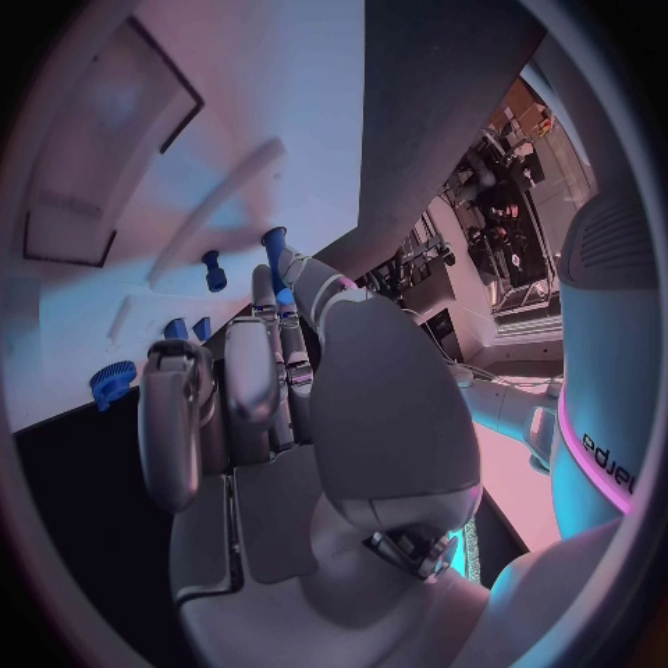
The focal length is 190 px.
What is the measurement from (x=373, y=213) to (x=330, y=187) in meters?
0.118

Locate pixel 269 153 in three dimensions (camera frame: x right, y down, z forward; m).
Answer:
(-0.031, -0.074, 0.076)

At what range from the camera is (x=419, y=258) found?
1394 millimetres

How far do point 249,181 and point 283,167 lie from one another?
0.021 meters

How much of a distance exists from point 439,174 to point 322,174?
0.201 metres

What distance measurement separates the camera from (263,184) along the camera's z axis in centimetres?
8.8

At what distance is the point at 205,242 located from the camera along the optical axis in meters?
0.096

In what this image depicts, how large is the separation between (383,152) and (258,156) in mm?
106

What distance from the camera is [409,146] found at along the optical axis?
0.128 metres

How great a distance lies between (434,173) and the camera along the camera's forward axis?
0.635ft

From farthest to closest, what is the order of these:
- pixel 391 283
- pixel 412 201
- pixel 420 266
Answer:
pixel 420 266 → pixel 391 283 → pixel 412 201

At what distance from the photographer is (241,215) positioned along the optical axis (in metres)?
0.097

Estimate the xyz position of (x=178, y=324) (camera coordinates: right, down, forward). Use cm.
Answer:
(-13.9, -0.6, 14.0)

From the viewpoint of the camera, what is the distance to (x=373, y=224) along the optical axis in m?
0.265

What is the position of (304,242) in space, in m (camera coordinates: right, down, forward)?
(-0.027, -0.077, 0.189)

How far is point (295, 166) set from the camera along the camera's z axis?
94 mm

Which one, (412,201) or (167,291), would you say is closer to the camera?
(167,291)

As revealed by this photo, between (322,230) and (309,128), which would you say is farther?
(322,230)

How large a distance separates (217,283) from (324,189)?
9.8cm

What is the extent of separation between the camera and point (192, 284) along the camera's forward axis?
12.2 cm

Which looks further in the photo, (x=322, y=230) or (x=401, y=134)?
(x=322, y=230)

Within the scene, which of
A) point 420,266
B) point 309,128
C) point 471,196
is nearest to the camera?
point 309,128

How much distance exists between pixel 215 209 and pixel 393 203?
230 mm
